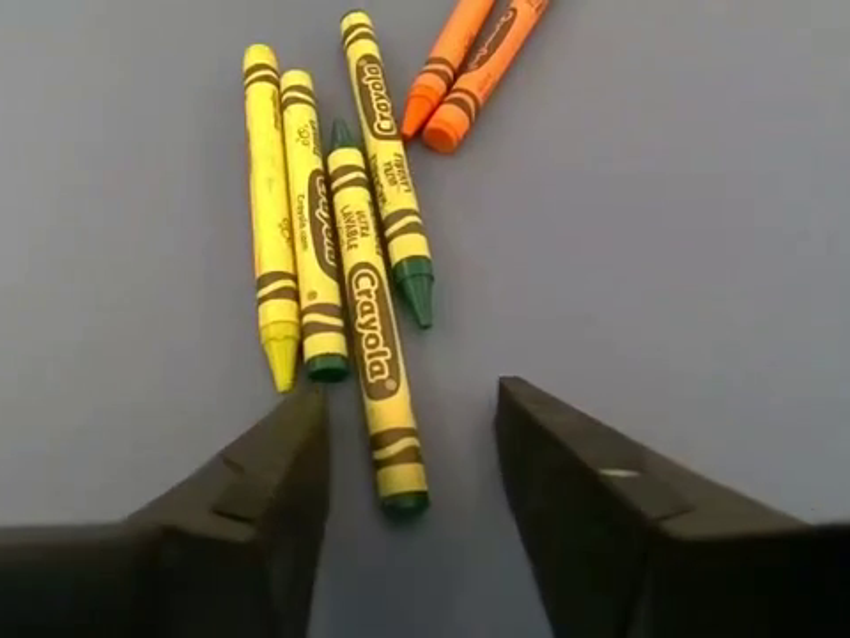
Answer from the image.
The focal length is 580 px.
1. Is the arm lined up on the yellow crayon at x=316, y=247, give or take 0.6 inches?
No
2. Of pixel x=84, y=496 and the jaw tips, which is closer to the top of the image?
The jaw tips
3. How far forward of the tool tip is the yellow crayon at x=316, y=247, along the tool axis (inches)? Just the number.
0.8
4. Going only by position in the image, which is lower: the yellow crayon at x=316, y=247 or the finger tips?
The finger tips
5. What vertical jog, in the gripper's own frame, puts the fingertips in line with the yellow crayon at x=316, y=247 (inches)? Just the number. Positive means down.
-1.1
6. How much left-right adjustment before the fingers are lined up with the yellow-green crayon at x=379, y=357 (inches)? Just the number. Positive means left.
0.2
